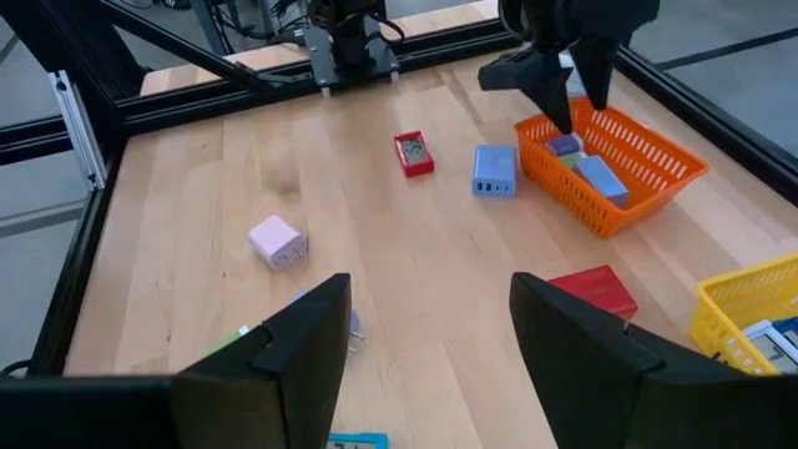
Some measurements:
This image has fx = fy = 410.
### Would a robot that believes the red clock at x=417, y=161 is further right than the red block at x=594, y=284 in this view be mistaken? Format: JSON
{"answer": "yes"}

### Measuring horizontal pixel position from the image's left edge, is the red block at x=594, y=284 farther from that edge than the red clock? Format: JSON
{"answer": "yes"}

